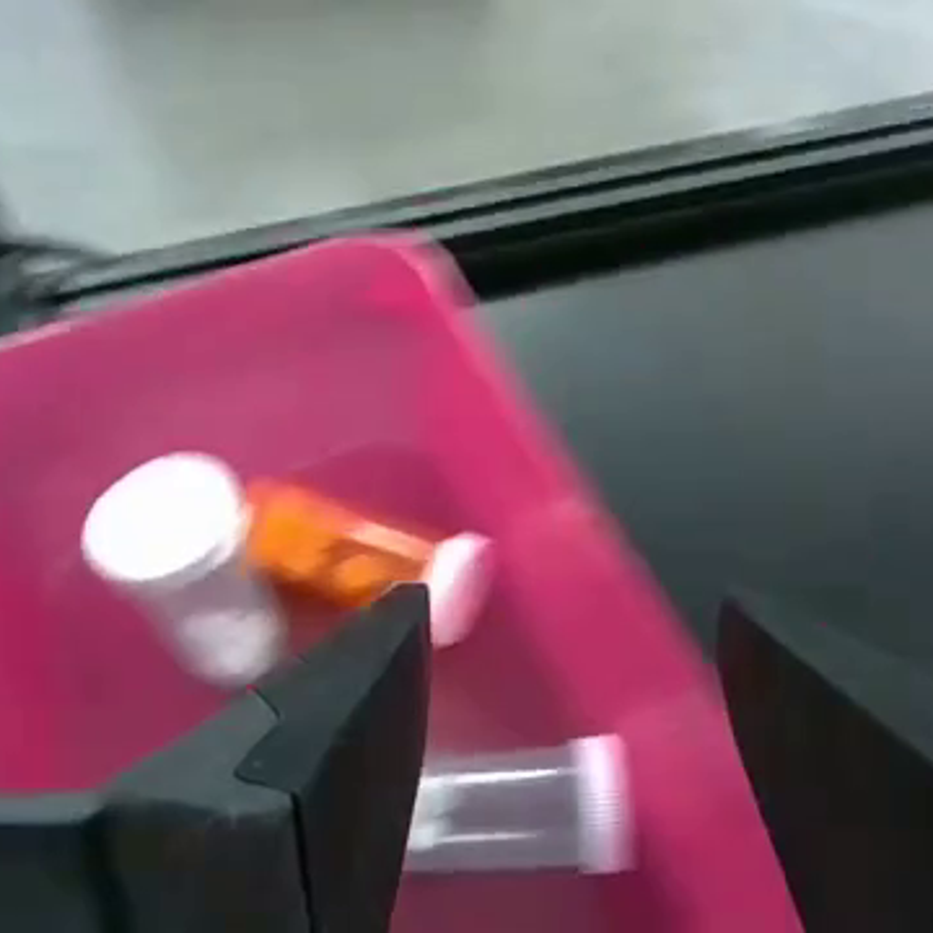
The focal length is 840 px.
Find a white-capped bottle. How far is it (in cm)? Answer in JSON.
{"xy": [185, 561], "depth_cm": 15.8}
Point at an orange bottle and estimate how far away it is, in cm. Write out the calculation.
Pixel: (325, 542)
Opposite edges: (348, 607), (372, 519)
Apparent span = √((372 − 348)² + (607 − 519)²) = 91 px
Physical span ≈ 2.3 cm
Depth = focal length × physical span / apparent span = 840 × 2.3 / 91 = 21.2 cm
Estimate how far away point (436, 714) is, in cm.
20.2
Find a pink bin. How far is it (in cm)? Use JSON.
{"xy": [522, 493], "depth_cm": 18.3}
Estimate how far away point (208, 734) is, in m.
0.067
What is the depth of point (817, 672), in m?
0.080
